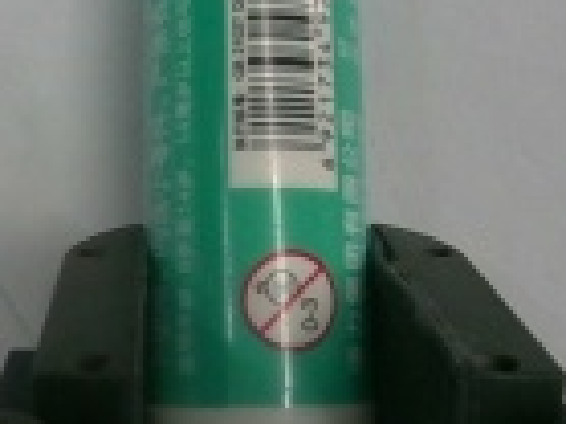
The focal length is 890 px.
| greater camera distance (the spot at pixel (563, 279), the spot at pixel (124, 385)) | spot at pixel (563, 279) |
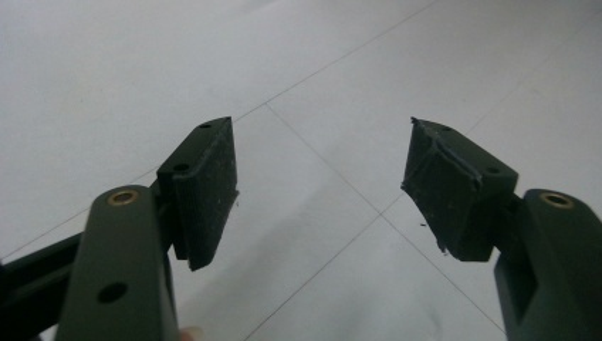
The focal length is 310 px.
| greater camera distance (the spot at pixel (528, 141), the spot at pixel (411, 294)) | spot at pixel (528, 141) |
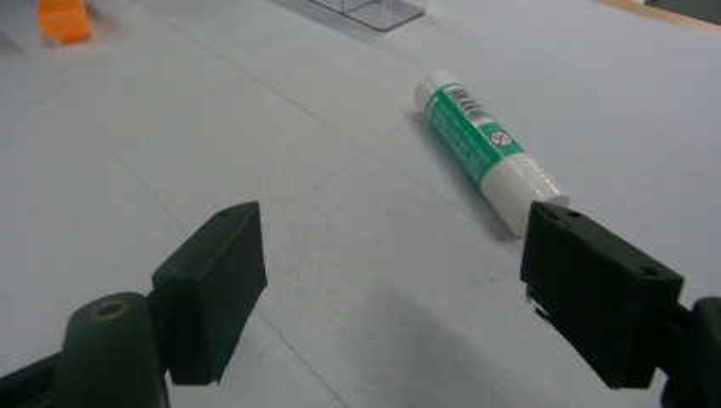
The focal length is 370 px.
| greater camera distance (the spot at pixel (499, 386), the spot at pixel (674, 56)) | spot at pixel (674, 56) |
